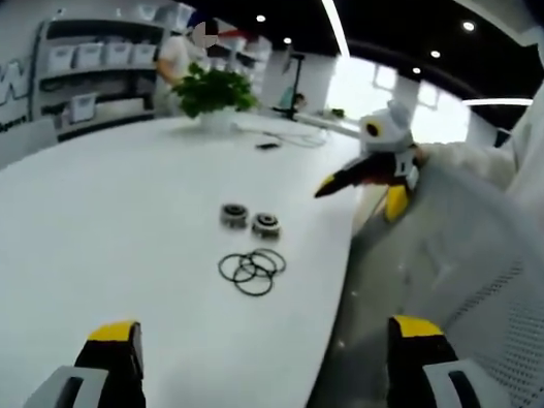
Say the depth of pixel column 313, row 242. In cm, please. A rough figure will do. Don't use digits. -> thirty-one centimetres
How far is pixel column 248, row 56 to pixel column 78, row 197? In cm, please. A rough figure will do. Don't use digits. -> four hundred fifteen centimetres
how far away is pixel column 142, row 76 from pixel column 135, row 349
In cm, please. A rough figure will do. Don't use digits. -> three hundred twenty-four centimetres
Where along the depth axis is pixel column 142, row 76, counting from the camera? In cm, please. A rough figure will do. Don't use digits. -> two hundred twenty-one centimetres
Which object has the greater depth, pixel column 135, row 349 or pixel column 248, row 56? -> pixel column 248, row 56
